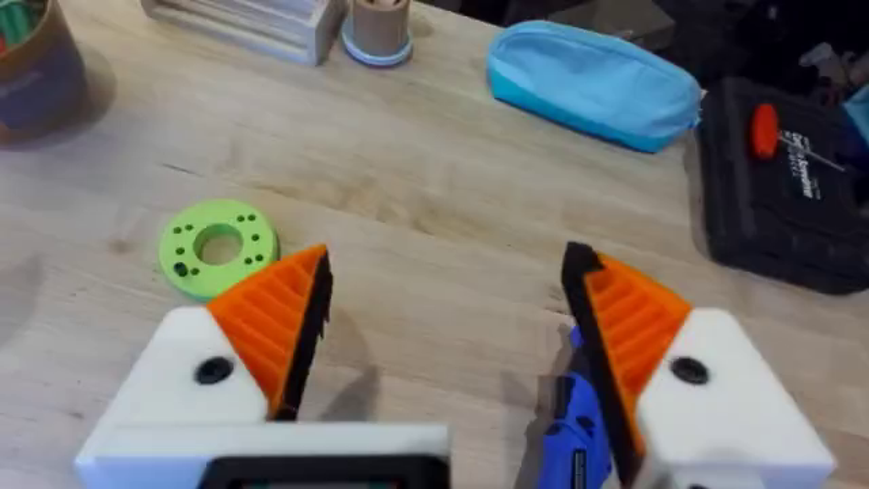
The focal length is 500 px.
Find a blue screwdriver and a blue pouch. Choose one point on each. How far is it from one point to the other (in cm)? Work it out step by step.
Blue screwdriver: pixel (577, 421), depth ≈ 38.7 cm
Blue pouch: pixel (596, 82), depth ≈ 52.5 cm
Difference in the image plane ≈ 31.4 cm
Depth difference = 52.5 - 38.7 = 13.8 cm
Distance = √(difference in the image plane² + depth difference²) = √(31.4² + 13.8²) = 34.3 cm
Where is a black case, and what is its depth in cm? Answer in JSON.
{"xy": [786, 177], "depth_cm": 51.6}
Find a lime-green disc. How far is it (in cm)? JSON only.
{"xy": [217, 245], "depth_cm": 41.9}
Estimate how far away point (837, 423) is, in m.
0.470
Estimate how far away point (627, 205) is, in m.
0.536
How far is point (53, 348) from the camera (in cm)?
36.3
